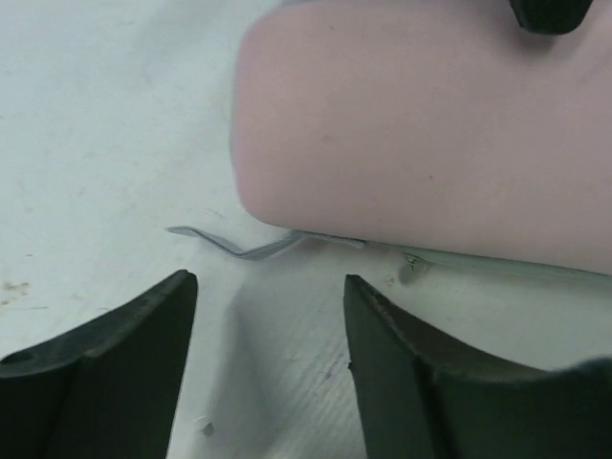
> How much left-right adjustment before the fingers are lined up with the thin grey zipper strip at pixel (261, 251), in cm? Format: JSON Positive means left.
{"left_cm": 0.4}
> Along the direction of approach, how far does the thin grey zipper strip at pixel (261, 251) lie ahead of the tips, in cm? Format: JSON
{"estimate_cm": 3.2}
